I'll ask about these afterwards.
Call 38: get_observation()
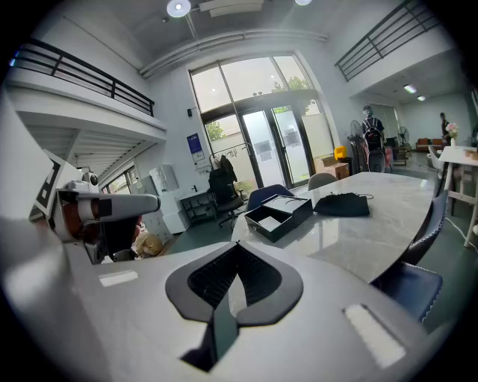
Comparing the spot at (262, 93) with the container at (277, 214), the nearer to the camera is the container at (277, 214).
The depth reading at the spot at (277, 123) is 2.70 metres.
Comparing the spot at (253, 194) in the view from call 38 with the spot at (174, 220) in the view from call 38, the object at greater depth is the spot at (174, 220) in the view from call 38.
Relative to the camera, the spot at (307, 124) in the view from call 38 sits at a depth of 2.68 metres.
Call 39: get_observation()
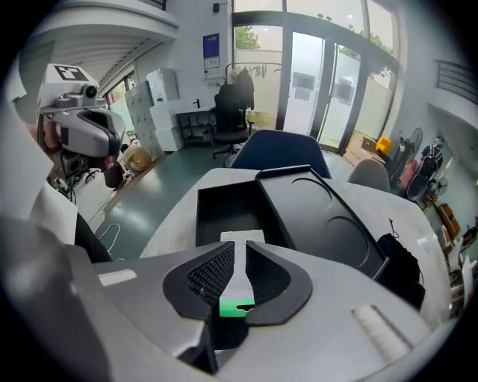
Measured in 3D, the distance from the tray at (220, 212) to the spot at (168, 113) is 2.43 metres.
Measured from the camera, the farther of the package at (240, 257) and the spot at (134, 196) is the spot at (134, 196).
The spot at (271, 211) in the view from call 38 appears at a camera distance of 0.55 metres.
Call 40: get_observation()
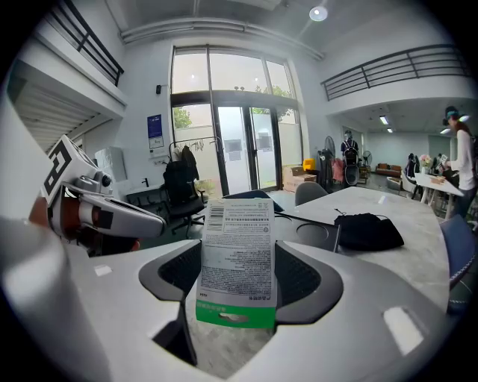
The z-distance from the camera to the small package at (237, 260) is 0.08 metres.
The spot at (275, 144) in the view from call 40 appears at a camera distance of 2.87 metres.
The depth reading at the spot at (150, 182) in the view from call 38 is 2.41 metres.
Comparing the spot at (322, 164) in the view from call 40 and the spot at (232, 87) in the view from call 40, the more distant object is the spot at (322, 164) in the view from call 40.
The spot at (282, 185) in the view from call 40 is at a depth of 3.08 metres.
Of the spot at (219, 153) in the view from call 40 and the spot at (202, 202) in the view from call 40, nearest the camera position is the spot at (202, 202) in the view from call 40.
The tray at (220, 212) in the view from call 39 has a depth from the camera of 0.23 metres.
